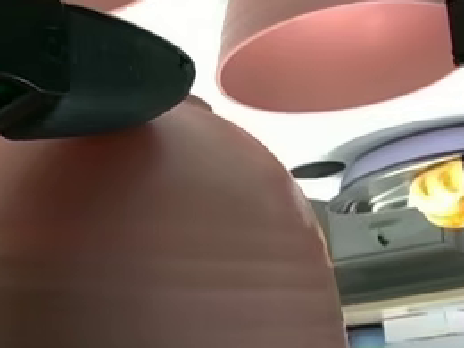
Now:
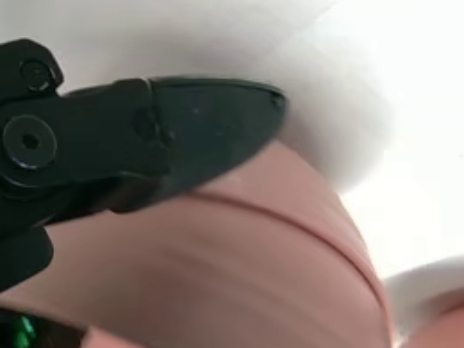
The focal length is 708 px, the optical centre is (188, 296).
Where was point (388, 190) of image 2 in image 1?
out of view
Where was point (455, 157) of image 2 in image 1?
out of view
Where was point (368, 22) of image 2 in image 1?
out of view
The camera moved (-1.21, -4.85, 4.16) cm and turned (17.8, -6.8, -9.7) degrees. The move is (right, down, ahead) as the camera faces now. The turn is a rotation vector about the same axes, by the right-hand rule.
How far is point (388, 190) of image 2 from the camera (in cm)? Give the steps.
Same point in image 1: out of view, so can't triangulate
Depth by eye ≈ 23.2 cm
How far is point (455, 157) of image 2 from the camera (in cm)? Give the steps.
Same point in image 1: out of view, so can't triangulate
Depth by eye ≈ 21.2 cm
